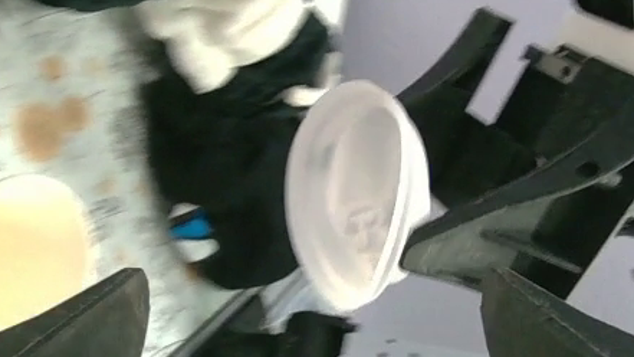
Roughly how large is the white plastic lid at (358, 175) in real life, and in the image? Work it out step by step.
Real size ≈ 9.2 cm
Edges: (358, 81), (358, 307)
Size in the image = 307 - 81 = 226 px
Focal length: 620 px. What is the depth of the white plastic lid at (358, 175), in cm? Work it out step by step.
Depth = focal length * real size / size in the image = 620 * 9.2 / 226 = 25.2 cm
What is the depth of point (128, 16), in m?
0.582
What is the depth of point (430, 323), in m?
0.933
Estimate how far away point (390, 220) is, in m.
0.233
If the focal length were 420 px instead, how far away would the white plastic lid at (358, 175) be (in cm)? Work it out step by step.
Depth = focal length * real size / size in the image = 420 * 9.2 / 226 = 17.1 cm
